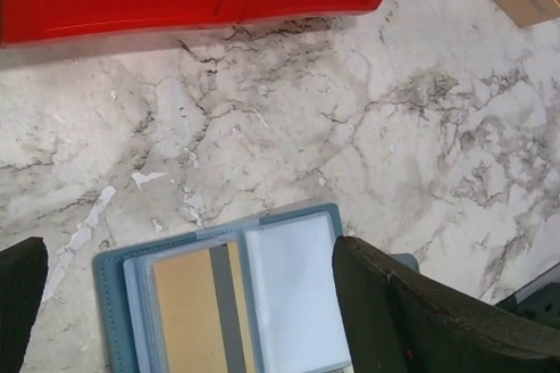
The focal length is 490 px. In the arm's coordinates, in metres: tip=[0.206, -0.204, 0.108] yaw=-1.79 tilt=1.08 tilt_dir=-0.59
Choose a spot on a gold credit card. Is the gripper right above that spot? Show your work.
Gold credit card: pixel (200, 288)
Going straight down, the gripper lands at: (76, 241)
Gap right in the picture ≈ 0.062 m
Gap up in the picture ≈ -0.024 m
Picture right, in the arm's axes = (cos(yaw), sin(yaw)) = (cos(-1.79), sin(-1.79)) = (-0.217, -0.976)
Picture up, in the arm's axes = (-sin(yaw), cos(yaw)) = (0.976, -0.217)
Move = gap right × picture right + gap up × picture up = 0.062 × (-0.217, -0.976) + (-0.024) × (0.976, -0.217) = (-0.037, -0.055) m
Goal = tip + move = (0.206, -0.204) + (-0.037, -0.055) = (0.169, -0.259) m
Distance to move = √((-0.037)² + (-0.055)²) = 0.066 m
Lined up (within 0.02 m)? 0.066 ≥ 0.02, so no
